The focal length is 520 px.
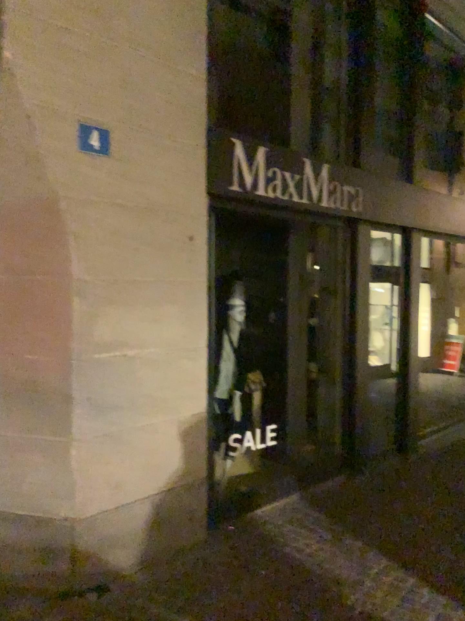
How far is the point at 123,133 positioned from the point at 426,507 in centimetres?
373

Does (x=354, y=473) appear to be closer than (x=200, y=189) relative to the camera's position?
No

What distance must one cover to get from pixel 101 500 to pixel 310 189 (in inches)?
114

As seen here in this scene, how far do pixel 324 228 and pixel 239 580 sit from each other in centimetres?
310

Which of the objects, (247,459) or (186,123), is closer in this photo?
(186,123)

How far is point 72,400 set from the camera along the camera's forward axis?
2870 millimetres

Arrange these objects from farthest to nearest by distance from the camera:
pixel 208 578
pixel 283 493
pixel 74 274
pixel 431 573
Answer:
1. pixel 283 493
2. pixel 431 573
3. pixel 208 578
4. pixel 74 274

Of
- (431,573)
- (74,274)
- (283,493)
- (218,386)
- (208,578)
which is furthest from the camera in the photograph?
(218,386)

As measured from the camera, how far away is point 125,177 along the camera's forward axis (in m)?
3.04

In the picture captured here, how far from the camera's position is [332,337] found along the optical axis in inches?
197

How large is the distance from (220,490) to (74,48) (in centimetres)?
325

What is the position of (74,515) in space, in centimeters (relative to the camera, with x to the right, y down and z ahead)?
(-88, 114, 292)

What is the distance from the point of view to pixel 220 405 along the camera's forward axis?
4.58 metres

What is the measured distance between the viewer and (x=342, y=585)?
308 centimetres

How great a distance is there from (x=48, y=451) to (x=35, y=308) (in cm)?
81

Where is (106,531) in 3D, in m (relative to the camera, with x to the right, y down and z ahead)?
(-0.73, 1.29, 3.04)

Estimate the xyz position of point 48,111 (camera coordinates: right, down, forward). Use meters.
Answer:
(-0.96, -1.03, 2.69)

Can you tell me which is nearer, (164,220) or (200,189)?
(164,220)

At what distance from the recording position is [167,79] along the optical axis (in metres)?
3.23

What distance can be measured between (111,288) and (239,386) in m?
2.25

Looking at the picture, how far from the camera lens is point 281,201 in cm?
416

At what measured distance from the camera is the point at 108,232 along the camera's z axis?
2978 millimetres

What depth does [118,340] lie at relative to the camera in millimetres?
3050
